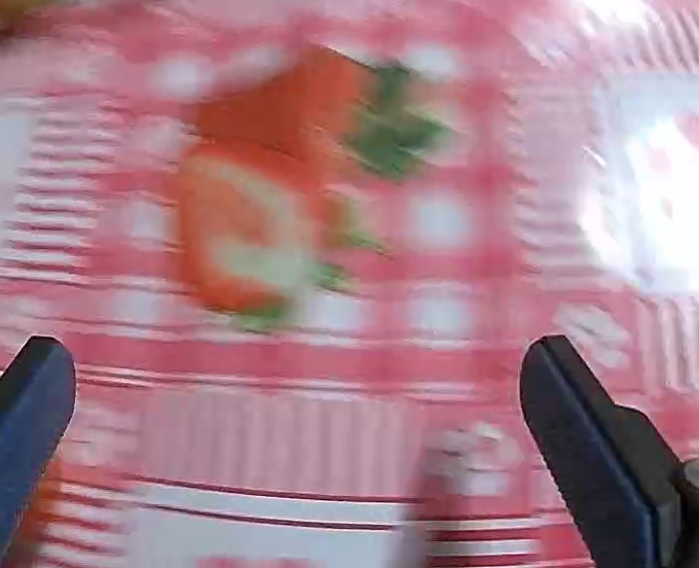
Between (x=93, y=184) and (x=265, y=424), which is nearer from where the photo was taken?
(x=265, y=424)

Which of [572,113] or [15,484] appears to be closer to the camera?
[15,484]

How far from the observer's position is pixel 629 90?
0.577ft

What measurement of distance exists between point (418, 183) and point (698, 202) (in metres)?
0.083

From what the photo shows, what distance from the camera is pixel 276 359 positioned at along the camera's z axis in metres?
0.160

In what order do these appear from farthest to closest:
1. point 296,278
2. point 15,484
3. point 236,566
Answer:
1. point 296,278
2. point 236,566
3. point 15,484

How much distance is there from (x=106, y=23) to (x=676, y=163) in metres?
0.201

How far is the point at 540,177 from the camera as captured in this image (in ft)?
0.557

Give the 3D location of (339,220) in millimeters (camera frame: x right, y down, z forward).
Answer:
(-3, -17, 171)

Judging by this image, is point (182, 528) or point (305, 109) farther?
point (305, 109)

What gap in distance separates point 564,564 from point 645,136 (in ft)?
0.396

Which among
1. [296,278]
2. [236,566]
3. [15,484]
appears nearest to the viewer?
[15,484]

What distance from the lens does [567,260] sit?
0.530ft

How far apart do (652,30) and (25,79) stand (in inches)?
8.82

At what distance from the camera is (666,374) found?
149 millimetres

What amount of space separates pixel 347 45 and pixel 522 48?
0.056 m

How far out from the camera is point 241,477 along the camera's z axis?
15.1cm

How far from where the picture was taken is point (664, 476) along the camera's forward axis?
0.077 metres

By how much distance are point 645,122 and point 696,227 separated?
0.118ft

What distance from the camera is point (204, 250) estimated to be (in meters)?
0.172

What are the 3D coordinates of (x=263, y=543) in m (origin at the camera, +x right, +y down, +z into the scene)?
(-0.019, 0.064, 0.145)

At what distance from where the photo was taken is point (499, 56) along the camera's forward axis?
7.24 inches

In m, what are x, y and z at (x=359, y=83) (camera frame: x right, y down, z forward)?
(0.003, -0.060, 0.185)
